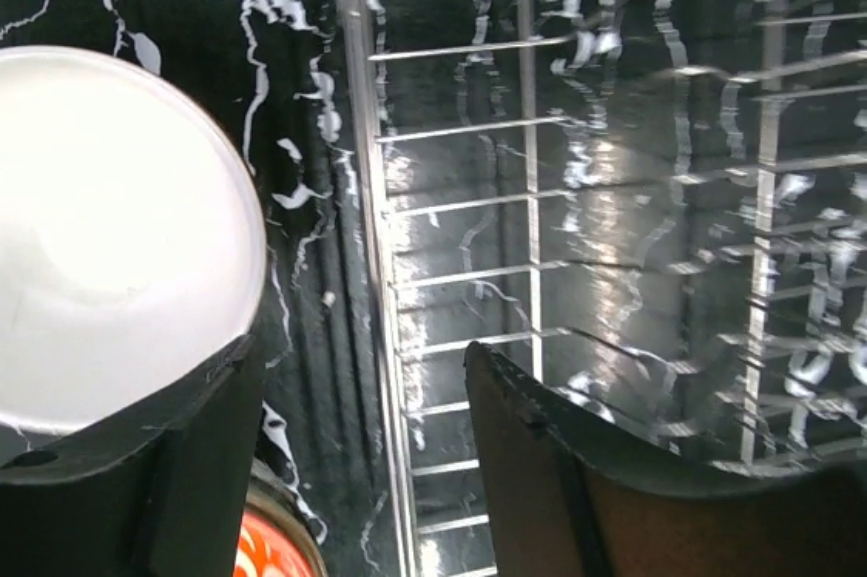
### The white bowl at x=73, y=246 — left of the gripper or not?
Yes

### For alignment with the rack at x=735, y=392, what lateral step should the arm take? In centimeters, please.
Right 19.5cm

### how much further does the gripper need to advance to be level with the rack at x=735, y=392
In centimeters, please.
7.9cm

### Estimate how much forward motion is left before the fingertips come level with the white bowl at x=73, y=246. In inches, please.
1.6in

